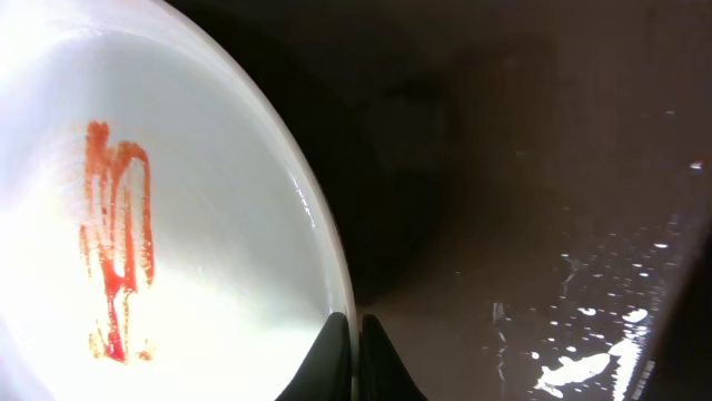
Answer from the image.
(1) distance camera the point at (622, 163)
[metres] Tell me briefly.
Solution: 0.080 m or so.
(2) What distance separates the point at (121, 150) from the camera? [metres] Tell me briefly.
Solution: 0.119 m, roughly.
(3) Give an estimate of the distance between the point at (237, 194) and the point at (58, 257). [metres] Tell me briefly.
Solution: Roughly 0.089 m in a straight line.
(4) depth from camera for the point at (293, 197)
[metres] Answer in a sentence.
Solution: That's 0.104 m.
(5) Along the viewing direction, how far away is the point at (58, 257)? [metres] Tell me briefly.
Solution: Looks like 0.140 m.
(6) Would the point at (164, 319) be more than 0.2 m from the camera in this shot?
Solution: No.
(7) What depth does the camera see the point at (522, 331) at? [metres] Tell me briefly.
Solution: 0.095 m or so.
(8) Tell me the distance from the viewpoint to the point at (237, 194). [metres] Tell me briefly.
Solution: Estimated at 0.110 m.
